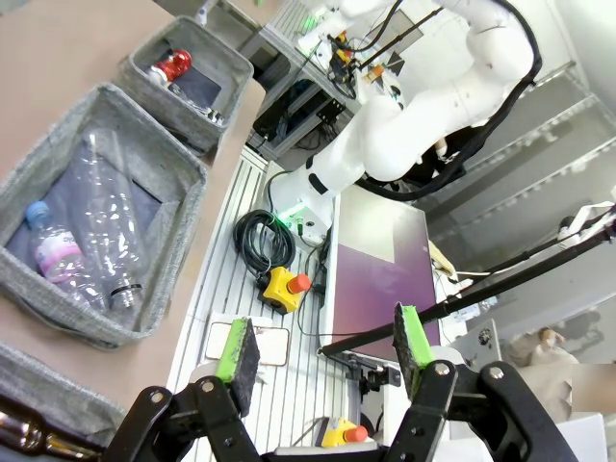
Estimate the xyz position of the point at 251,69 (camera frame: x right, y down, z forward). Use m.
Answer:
(-0.131, -0.380, 0.728)

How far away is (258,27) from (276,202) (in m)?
1.135

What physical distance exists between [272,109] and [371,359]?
1880 millimetres

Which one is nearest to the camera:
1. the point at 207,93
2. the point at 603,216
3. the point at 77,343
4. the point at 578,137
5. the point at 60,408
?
the point at 60,408

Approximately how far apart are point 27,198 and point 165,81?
34.5 cm

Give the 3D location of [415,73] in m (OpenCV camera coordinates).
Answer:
(0.990, -1.519, 2.917)

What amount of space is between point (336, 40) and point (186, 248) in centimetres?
183.3

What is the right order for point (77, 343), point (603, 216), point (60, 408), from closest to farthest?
point (60, 408)
point (77, 343)
point (603, 216)

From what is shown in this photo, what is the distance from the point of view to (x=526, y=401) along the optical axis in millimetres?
79

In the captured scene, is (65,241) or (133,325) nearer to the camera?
(65,241)

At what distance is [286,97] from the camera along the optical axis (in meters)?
2.232

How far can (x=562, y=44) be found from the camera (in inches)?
93.02

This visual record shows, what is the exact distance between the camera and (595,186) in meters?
2.075

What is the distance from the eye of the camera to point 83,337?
13.49 inches

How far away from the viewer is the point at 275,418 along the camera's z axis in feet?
2.087

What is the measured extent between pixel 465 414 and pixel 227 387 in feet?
0.265

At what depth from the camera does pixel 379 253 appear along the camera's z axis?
1015 mm

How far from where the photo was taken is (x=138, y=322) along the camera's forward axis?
0.353 metres

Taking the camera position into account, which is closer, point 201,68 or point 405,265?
point 201,68

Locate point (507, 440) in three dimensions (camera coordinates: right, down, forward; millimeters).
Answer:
(57, 59, 77)

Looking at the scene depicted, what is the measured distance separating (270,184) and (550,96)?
3.169m

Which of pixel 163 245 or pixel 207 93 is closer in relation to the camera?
pixel 163 245

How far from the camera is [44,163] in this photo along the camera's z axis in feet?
1.010
